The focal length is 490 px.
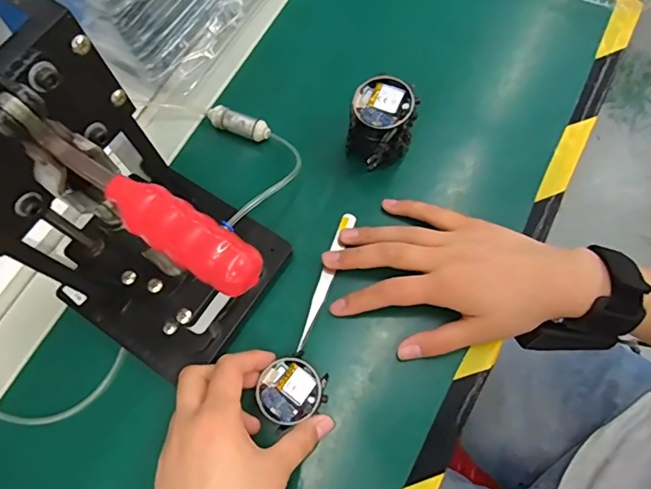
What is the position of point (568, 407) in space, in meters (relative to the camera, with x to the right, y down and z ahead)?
(0.244, 0.164, 0.497)

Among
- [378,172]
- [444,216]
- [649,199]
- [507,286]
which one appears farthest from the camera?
[649,199]

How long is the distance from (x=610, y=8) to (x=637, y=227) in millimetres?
897

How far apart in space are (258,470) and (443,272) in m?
0.174

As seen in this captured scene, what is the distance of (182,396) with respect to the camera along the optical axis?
0.313m

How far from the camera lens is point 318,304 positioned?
367 millimetres

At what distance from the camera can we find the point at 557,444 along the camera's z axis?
0.498 metres

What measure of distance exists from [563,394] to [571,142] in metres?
0.261

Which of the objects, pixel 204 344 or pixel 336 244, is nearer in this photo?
pixel 204 344

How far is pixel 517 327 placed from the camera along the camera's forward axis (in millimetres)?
340

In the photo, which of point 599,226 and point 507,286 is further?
point 599,226

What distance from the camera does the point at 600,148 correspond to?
4.143ft

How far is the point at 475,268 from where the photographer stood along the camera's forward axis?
341 millimetres

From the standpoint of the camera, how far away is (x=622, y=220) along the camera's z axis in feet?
3.894

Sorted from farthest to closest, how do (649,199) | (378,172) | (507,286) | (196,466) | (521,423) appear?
(649,199)
(521,423)
(378,172)
(507,286)
(196,466)

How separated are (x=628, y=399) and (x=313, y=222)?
1.170 ft

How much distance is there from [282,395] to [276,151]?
20.4cm

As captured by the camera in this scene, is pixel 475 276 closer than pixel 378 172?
Yes

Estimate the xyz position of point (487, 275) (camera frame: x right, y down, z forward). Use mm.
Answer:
(111, 21, 339)

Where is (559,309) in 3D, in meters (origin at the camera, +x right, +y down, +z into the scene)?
(0.158, 0.044, 0.333)

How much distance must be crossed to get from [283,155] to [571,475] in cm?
38.6

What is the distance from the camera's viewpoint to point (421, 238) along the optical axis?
1.196 feet

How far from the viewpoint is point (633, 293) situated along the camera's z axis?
0.311 meters
